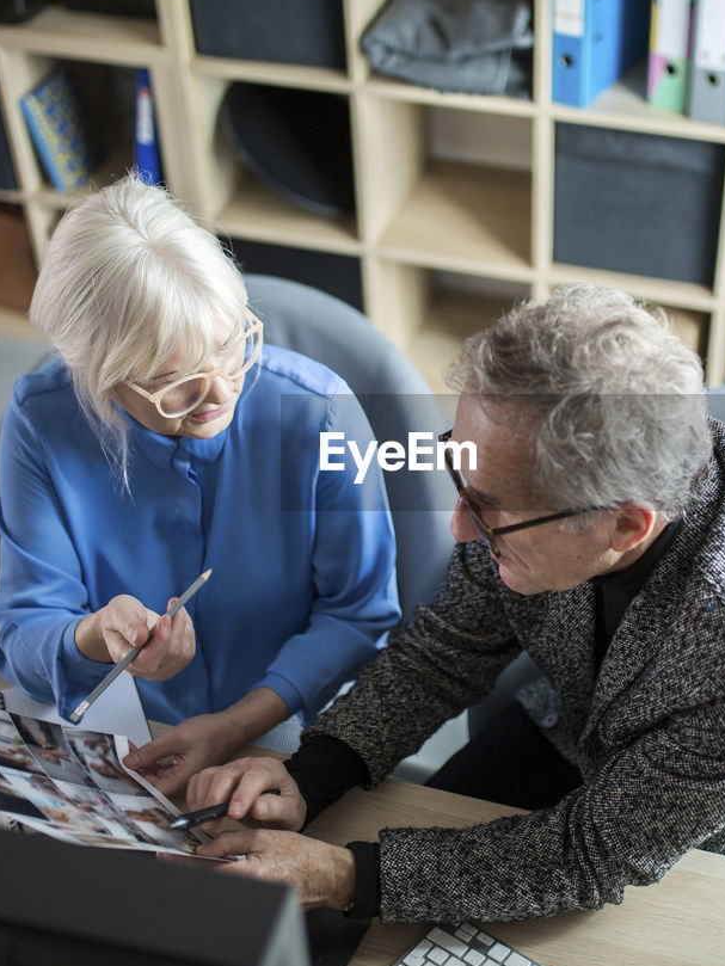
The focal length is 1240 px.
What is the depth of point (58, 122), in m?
3.076
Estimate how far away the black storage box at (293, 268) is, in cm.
299.4
